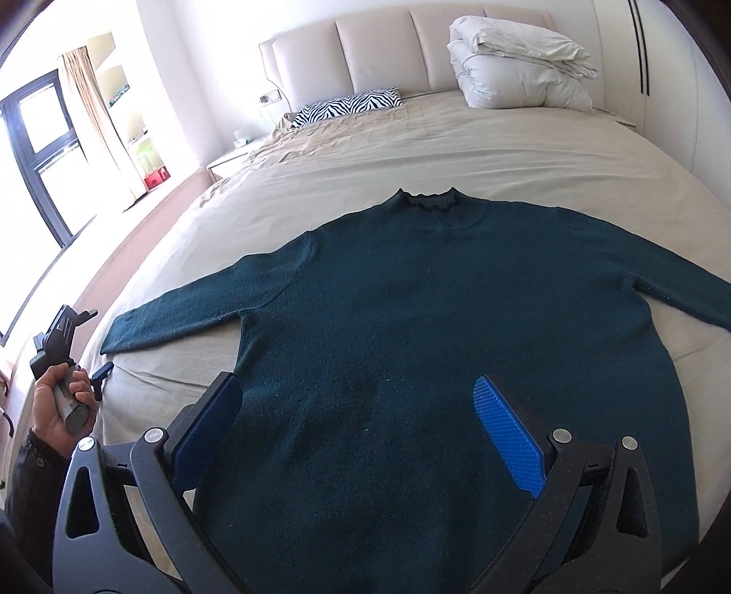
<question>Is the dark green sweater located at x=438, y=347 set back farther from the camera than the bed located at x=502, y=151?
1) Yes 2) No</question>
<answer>2)</answer>
